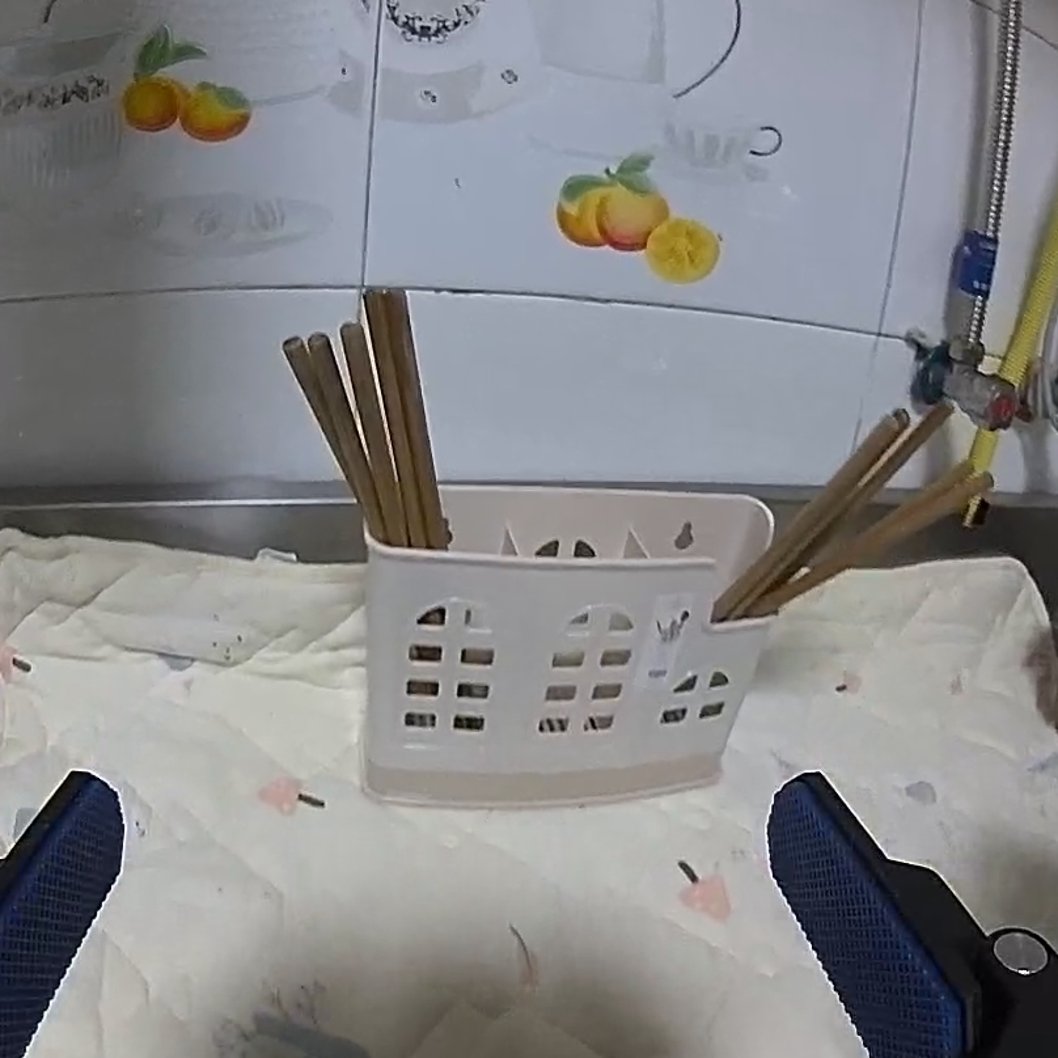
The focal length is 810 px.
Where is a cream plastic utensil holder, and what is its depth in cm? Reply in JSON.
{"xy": [550, 660], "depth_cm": 34.6}
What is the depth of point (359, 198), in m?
0.377
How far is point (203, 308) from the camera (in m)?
0.390
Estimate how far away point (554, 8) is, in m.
0.342
